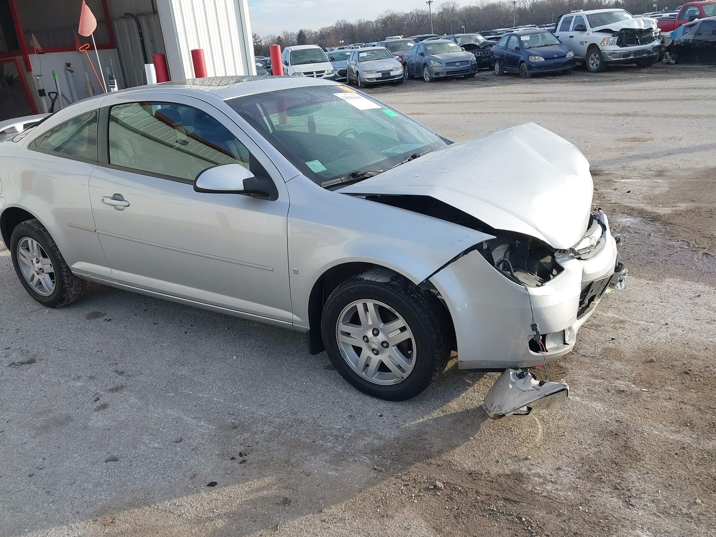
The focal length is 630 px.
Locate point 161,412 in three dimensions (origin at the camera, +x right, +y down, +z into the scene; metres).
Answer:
(-1.12, 0.82, 3.60)

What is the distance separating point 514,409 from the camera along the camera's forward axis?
121 inches

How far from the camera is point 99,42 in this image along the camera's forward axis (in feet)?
44.0

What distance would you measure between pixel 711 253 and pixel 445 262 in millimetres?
3307

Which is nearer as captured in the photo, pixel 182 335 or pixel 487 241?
pixel 487 241

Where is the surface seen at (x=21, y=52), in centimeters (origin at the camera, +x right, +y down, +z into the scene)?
(-642, -413, 1209)

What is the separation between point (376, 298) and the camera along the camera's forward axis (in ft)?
10.8

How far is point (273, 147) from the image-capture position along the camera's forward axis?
3.68m

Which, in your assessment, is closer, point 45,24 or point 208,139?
point 208,139

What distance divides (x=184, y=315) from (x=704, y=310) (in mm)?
3727

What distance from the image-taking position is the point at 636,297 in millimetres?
4589

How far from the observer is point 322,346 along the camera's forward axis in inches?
149

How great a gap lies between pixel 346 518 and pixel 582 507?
3.25 ft

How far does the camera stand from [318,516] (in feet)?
8.95

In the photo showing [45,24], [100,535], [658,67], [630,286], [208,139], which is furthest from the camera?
[658,67]

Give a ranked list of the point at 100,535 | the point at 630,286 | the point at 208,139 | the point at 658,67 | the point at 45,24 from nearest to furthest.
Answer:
the point at 100,535
the point at 208,139
the point at 630,286
the point at 45,24
the point at 658,67

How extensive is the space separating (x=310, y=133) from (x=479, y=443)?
2.09m

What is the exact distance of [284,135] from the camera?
3.84 m

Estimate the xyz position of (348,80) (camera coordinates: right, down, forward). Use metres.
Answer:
(-0.39, -7.44, 25.13)

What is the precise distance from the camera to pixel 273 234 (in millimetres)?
3583

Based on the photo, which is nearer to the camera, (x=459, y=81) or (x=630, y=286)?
(x=630, y=286)

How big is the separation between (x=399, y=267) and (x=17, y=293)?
3996 mm

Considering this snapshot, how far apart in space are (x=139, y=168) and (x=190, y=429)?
1.77 m
